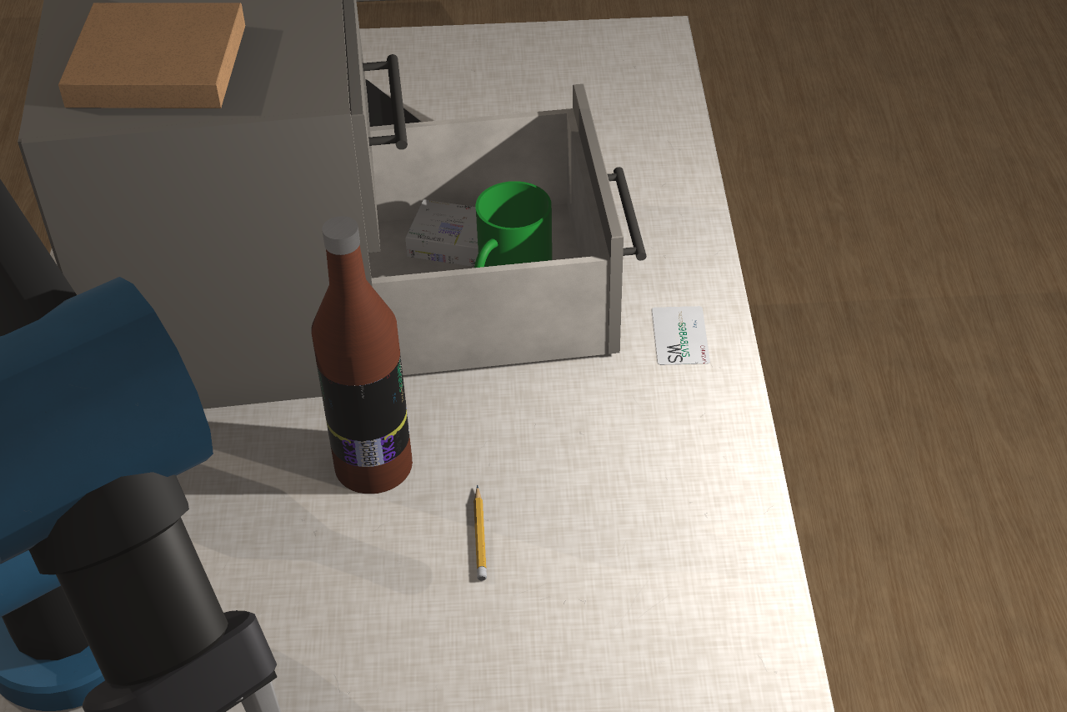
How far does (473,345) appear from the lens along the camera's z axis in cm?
153.6

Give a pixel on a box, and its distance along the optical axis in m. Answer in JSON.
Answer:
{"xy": [153, 56], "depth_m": 1.326}

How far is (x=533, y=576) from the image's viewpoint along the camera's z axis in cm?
137.9

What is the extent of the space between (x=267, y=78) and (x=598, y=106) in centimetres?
63.1

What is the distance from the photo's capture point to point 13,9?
3.212 metres

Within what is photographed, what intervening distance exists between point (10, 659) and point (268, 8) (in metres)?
0.630

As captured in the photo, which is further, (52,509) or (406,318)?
(406,318)

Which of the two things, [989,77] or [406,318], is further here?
[989,77]

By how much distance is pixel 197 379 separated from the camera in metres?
1.504

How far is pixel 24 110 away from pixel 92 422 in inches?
25.90

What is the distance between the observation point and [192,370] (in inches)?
58.81

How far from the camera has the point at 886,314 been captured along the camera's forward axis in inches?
98.76

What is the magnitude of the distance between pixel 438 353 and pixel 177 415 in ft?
2.533

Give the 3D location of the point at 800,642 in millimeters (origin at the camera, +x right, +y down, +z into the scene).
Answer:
(233, 250, 1324)

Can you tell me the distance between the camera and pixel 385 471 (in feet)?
4.703

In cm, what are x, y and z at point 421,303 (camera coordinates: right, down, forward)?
(-11.0, -5.2, 148.5)

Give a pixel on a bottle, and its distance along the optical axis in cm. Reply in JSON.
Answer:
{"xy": [360, 370], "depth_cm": 133.2}

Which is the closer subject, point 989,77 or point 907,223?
point 907,223

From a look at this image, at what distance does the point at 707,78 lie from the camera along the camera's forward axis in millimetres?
2990
